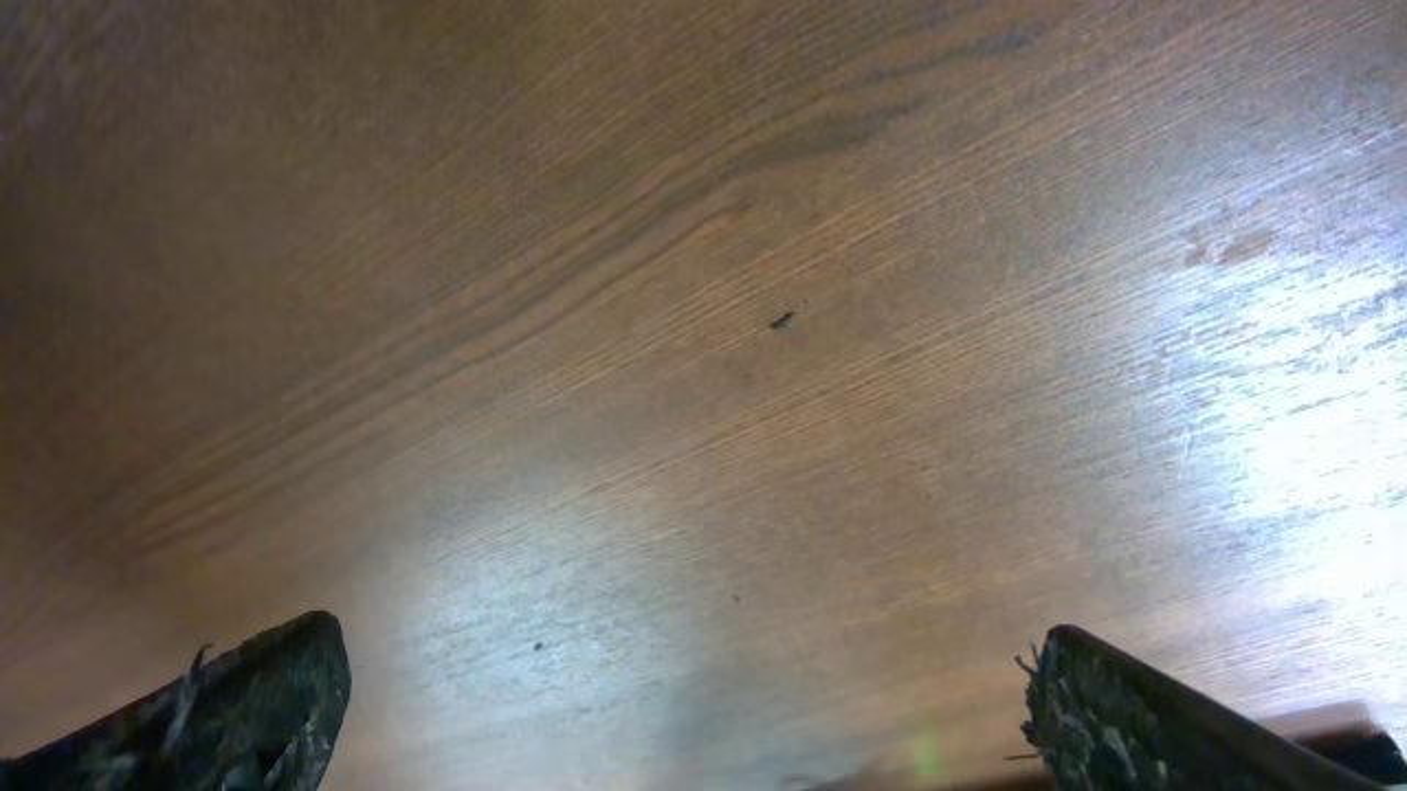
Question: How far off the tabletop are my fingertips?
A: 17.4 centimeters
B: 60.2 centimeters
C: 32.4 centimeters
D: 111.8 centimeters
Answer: A

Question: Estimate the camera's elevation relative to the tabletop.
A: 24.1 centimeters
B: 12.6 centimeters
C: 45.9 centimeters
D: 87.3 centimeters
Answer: A

